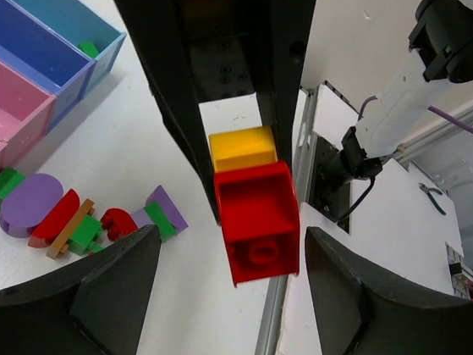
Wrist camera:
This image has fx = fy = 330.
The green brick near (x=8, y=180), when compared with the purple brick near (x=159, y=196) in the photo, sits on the left.
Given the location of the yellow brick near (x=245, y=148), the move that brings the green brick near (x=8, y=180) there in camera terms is 22.9 cm right, 0.7 cm up and 15.8 cm back.
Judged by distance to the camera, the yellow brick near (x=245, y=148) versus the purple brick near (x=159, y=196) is closer.
